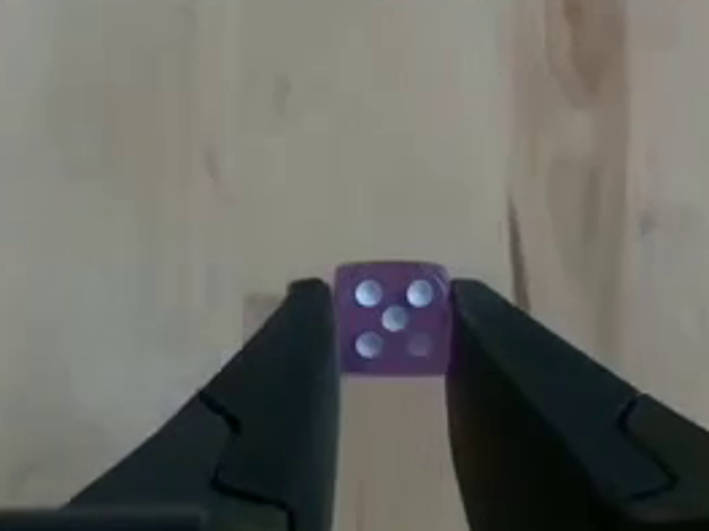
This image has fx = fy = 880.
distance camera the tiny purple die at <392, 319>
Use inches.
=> 4.3 in.
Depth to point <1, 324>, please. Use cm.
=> 13.8 cm.
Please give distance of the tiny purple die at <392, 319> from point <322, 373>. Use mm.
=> 27 mm.
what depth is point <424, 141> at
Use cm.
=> 14.8 cm.
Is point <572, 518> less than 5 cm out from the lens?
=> No.
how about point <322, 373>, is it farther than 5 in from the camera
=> No.
